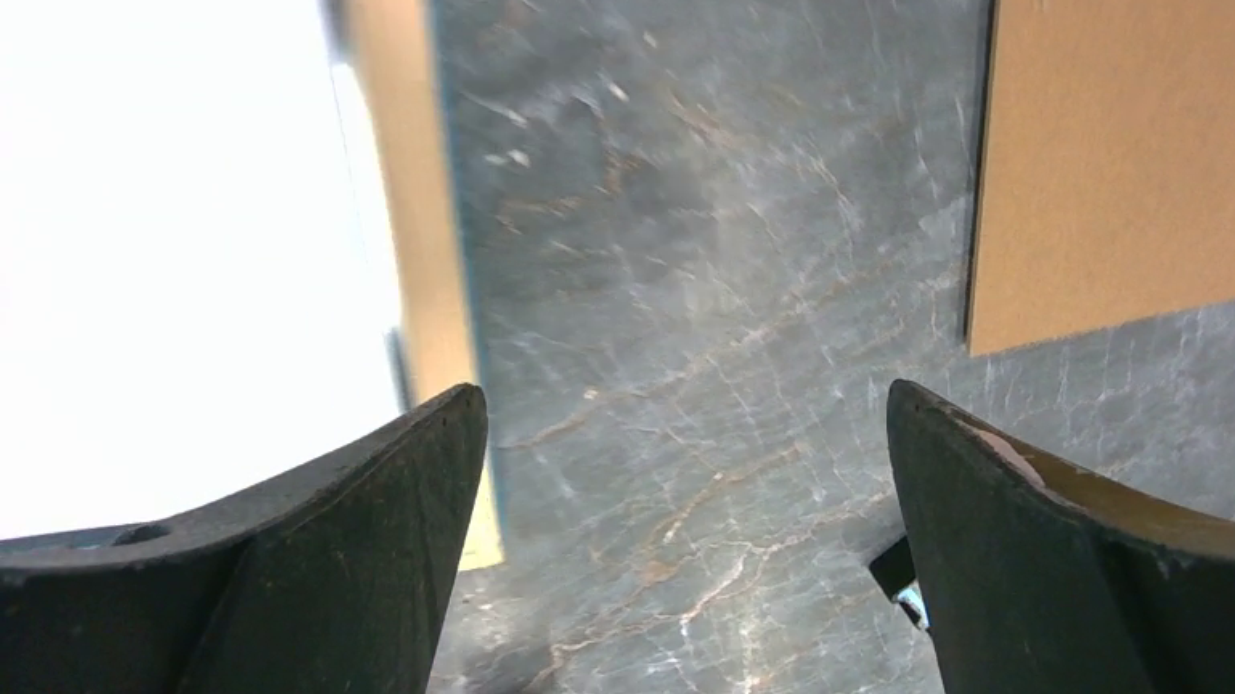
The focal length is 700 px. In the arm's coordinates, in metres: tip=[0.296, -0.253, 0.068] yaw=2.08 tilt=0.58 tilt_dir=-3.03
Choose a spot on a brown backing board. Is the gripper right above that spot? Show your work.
Brown backing board: at (1169, 187)
Spot straight below the gripper: (631, 303)
Gap right in the image ≈ 0.189 m
Gap up in the image ≈ 0.027 m
Image right, in the arm's axes = (cos(yaw), sin(yaw)) = (cos(2.08), sin(2.08)) = (-0.487, 0.873)
Image up, in the arm's axes = (-sin(yaw), cos(yaw)) = (-0.873, -0.487)
Move = gap right × image right + gap up × image up = 0.189 × (-0.487, 0.873) + 0.027 × (-0.873, -0.487) = (-0.116, 0.152) m
New position = tip + move = (0.296, -0.253) + (-0.116, 0.152) = (0.180, -0.101) m
Length of the move = √((-0.116)² + 0.152²) = 0.191 m
Lined up (within 0.02 m)? 0.191 ≥ 0.02, so no
